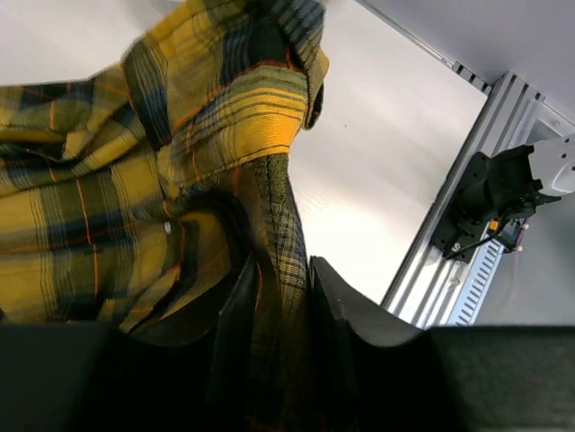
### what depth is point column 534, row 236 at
23.3 in

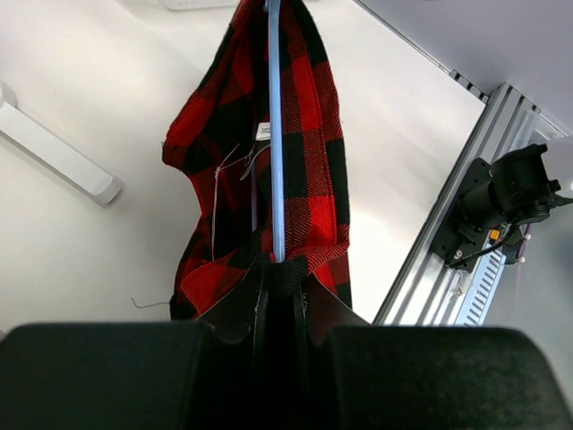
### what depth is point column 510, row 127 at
24.8 in

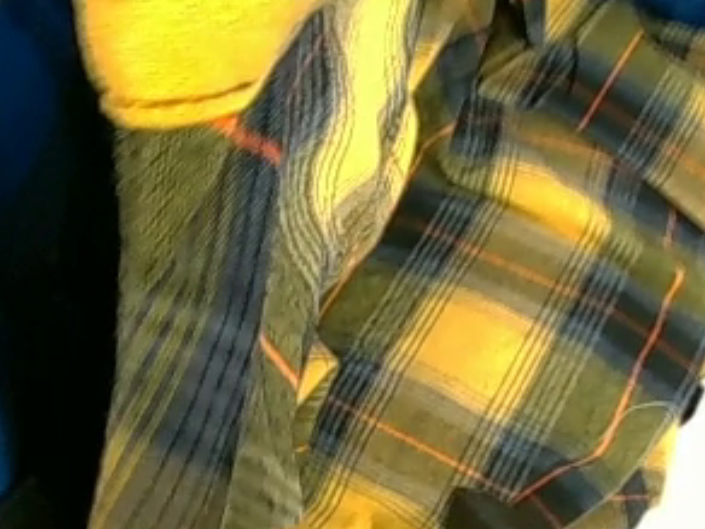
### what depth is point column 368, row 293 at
17.2 in

